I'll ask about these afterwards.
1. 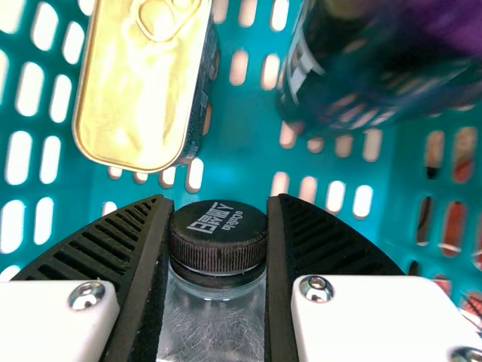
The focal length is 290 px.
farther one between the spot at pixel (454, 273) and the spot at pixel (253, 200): spot at pixel (253, 200)
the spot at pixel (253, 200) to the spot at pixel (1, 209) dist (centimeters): 13.4
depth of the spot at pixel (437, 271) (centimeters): 13.7
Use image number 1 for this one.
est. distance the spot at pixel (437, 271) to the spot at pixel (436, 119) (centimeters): 7.7
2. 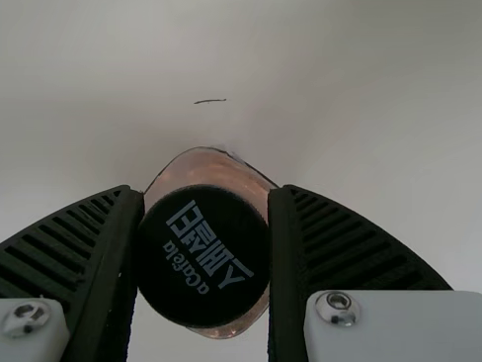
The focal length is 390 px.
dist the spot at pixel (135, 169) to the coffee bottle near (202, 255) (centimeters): 17.8
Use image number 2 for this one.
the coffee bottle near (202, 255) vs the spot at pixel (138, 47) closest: coffee bottle near (202, 255)
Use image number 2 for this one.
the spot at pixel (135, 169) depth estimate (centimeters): 27.2
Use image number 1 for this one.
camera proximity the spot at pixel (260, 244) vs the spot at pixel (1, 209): spot at pixel (260, 244)
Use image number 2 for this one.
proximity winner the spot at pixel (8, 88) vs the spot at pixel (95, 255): spot at pixel (95, 255)
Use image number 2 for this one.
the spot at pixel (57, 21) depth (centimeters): 27.6
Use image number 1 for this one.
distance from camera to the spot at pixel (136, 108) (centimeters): 14.1
